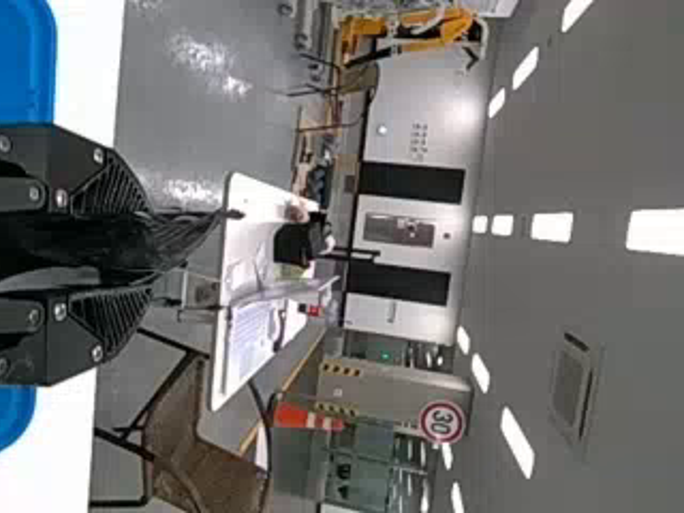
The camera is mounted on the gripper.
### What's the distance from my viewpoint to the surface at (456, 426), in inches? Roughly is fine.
198

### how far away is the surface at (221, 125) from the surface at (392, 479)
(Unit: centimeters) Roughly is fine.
907

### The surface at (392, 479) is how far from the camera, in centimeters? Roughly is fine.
981

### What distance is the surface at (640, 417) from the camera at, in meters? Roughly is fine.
3.02

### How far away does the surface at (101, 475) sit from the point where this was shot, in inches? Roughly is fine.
80

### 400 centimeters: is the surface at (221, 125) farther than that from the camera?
No

